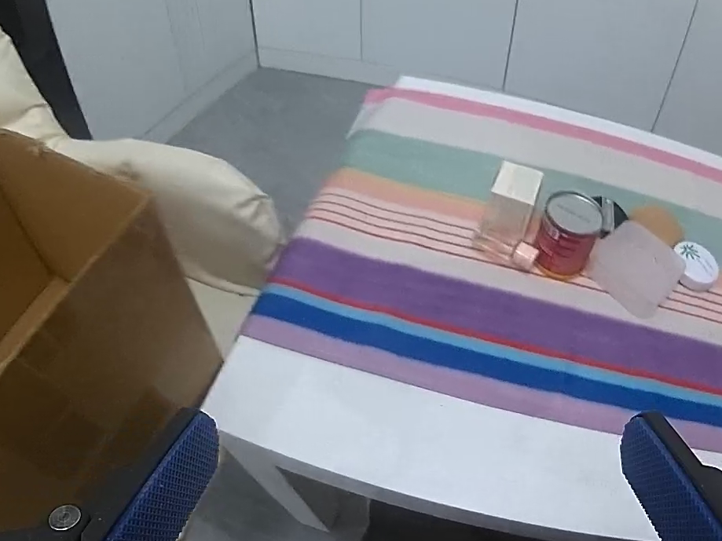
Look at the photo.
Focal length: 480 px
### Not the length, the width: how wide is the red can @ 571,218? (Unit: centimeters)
5.1 cm.

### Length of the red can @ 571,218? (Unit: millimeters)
79 mm.

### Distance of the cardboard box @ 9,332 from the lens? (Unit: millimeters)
394 mm.

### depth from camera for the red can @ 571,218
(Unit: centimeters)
40.5 cm.

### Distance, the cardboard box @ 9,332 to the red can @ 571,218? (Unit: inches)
23.7 in.

